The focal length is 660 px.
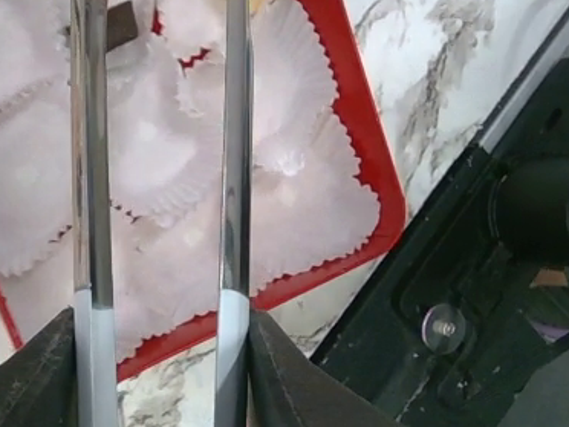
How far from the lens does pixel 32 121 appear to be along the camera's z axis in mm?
285

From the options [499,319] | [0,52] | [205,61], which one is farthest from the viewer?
[499,319]

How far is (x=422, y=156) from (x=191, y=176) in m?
0.146

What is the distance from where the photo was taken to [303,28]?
0.327 metres

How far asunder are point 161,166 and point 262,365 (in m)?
0.218

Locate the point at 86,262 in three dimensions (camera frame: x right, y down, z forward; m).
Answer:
(-0.040, 0.010, 0.129)

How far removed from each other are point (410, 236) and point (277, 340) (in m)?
0.281

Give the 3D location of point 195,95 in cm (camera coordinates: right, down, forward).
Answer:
(-4.4, -5.7, 32.0)

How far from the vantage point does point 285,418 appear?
86mm

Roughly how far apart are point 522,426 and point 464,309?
0.310 ft

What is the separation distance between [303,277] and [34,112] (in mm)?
145

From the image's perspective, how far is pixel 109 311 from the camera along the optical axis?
125mm

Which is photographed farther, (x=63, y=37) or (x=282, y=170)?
(x=282, y=170)

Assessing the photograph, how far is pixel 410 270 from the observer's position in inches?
15.34

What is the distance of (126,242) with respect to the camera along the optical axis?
0.975 feet

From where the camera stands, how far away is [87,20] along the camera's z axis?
5.60 inches

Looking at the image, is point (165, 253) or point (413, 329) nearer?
point (165, 253)

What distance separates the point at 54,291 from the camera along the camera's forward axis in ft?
0.948

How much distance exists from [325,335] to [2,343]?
170mm

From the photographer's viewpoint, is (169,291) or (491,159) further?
(491,159)

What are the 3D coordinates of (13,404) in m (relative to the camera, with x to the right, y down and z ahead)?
(-0.037, 0.026, 0.086)

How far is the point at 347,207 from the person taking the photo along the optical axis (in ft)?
1.112

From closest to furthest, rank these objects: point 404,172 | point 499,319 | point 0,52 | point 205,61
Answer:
point 0,52
point 205,61
point 404,172
point 499,319
